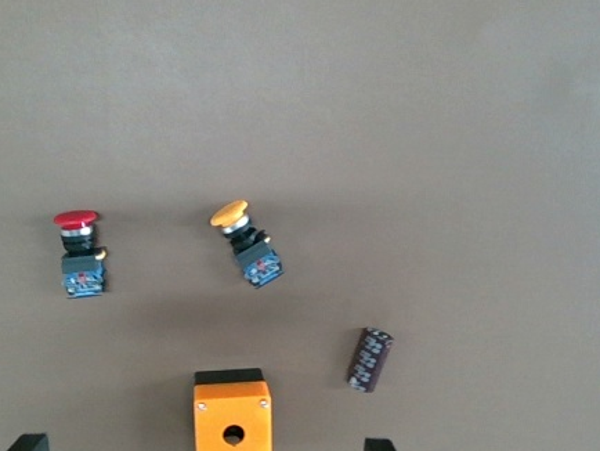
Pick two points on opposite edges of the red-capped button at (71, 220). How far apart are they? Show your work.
Real size: about 3.6 cm
Opposite edges: (56, 224), (97, 215)
Apparent size = sqrt((97 - 56)^2 + (224 - 215)^2) = 42 px
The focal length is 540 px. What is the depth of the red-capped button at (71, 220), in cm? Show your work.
Distance = focal length * real size / apparent size = 540 * 3.6 / 42 = 46.3 cm
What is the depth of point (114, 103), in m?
0.49
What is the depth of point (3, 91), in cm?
47.6
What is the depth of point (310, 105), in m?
0.50
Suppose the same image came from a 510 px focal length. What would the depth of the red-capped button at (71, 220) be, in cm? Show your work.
Distance = focal length * real size / apparent size = 510 * 3.6 / 42 = 43.7 cm
